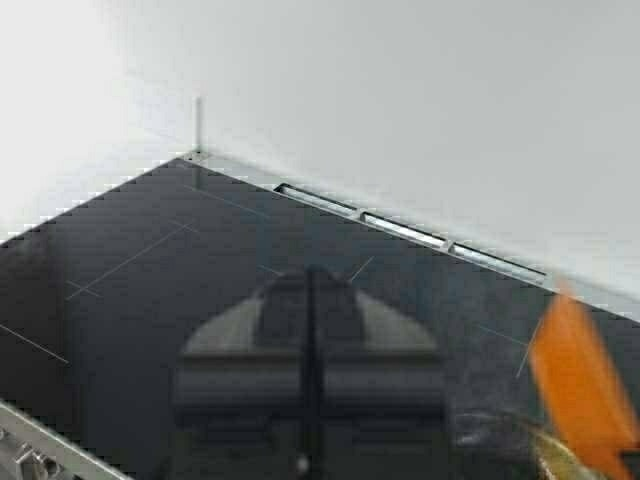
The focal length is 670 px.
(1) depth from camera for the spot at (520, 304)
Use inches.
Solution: Around 32.1 inches.
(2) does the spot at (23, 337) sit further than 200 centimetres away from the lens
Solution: no
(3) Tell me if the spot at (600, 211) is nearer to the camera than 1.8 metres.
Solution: yes
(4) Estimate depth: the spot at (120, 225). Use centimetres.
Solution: 85.3 centimetres, roughly.
